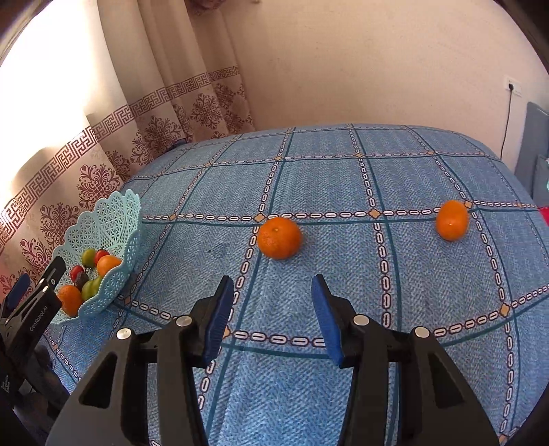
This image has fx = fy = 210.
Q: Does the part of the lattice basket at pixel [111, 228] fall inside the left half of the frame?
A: Yes.
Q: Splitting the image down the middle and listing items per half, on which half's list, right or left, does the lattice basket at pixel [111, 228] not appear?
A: Right.
